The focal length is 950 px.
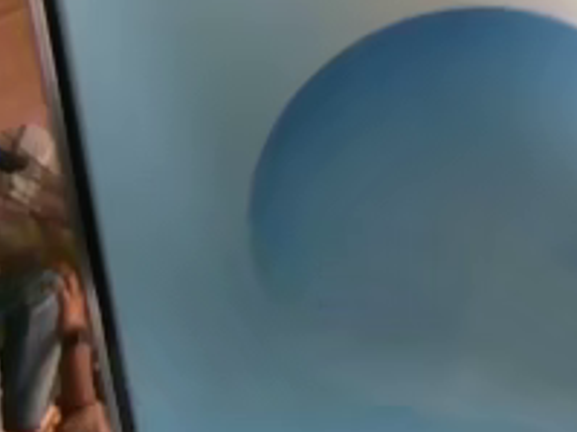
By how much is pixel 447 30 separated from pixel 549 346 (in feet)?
0.114

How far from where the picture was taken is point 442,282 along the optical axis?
0.091 m

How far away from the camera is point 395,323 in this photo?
3.70 inches

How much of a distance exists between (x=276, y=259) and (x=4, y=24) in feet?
2.322

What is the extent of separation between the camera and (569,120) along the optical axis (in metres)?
0.083

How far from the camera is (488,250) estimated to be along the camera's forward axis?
8.9cm

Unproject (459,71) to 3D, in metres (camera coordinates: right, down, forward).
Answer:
(0.015, -0.013, 0.082)

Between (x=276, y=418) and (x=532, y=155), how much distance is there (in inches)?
1.55

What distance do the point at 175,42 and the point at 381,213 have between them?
24 millimetres

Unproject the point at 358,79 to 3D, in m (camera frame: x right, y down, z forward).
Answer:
(0.006, -0.012, 0.083)

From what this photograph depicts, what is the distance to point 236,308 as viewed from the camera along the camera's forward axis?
0.096m

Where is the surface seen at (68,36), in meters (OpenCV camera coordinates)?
(-0.018, -0.016, 0.088)

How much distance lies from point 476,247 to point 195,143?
0.028 meters

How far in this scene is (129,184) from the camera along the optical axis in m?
0.092

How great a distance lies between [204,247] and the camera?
0.307 ft

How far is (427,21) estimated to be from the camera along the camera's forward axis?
80 mm

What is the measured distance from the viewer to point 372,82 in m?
0.083
